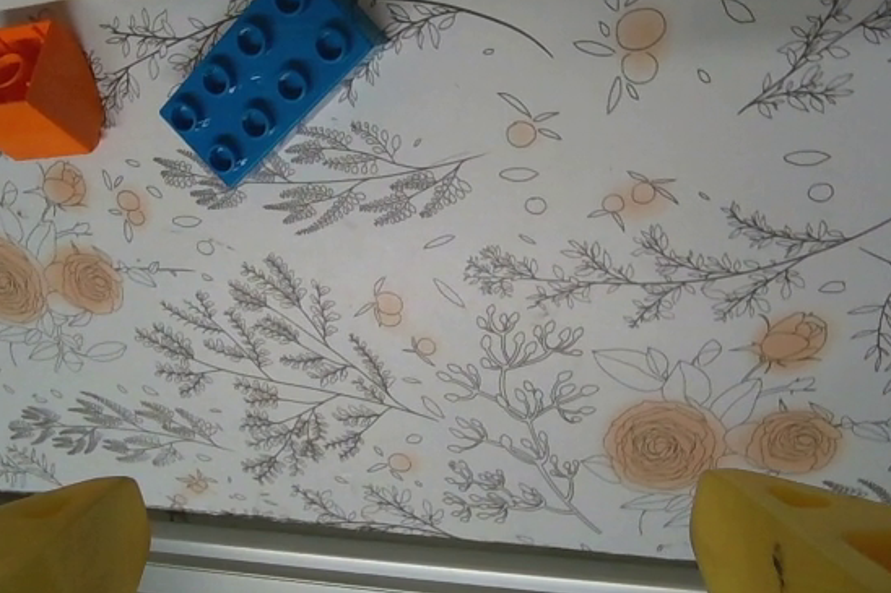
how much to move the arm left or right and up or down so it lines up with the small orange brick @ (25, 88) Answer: Just 11.5 cm left and 3.9 cm up.
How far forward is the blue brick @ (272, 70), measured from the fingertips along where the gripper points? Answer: Around 11.4 cm forward.
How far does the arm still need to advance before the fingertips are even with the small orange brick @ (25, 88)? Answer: About 12.2 cm, forward only.
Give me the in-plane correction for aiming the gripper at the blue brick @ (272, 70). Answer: Correction is 3.9 cm left and 4.5 cm up.
